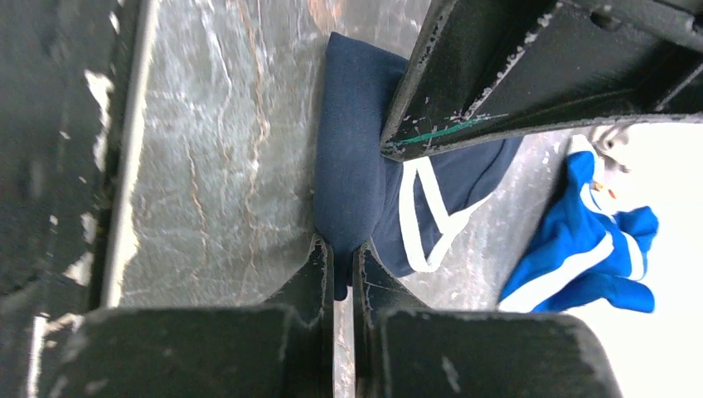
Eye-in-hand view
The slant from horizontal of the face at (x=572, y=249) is 42 degrees.
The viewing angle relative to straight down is 47 degrees.
